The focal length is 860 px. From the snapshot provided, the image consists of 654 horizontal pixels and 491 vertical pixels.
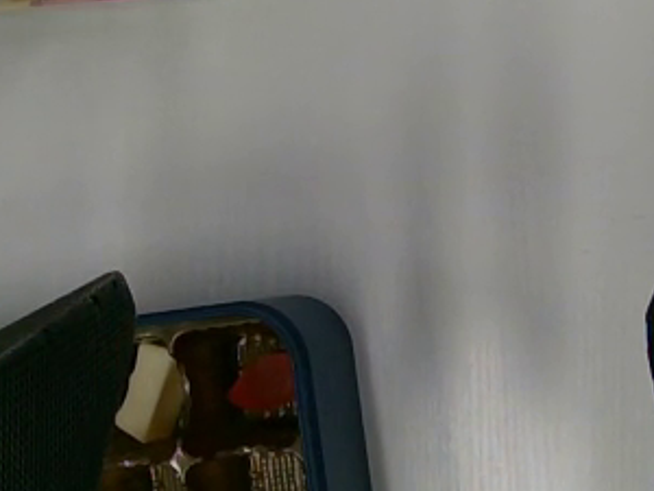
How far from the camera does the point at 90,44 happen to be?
14.31 inches

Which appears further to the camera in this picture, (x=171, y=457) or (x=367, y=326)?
(x=367, y=326)

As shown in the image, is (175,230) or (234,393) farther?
(175,230)

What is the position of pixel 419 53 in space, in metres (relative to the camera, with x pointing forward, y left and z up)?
(0.322, -0.036, 0.073)

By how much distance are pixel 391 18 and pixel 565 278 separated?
119 millimetres

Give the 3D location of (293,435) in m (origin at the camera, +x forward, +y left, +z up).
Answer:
(0.323, 0.012, -0.070)

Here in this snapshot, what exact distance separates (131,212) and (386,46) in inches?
4.87

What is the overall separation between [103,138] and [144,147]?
0.020 metres

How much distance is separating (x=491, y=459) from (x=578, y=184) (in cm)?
10.5

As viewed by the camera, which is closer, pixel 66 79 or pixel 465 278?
pixel 465 278

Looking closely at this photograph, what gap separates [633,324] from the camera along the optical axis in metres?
0.297

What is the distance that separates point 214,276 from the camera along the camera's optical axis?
1.131 feet

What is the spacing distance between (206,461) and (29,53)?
0.192m

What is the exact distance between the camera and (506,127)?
311mm

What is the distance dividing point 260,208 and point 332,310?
0.164ft

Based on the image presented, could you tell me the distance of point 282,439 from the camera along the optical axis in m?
0.324

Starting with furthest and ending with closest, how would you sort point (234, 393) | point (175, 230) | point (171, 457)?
point (175, 230), point (234, 393), point (171, 457)

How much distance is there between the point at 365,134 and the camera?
327mm

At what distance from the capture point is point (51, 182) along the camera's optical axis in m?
0.367

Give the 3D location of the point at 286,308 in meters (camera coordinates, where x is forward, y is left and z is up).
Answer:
(0.294, 0.013, -0.021)

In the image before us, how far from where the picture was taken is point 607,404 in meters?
0.299

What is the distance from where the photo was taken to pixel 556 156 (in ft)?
1.003

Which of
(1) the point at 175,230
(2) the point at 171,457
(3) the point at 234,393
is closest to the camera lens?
(2) the point at 171,457
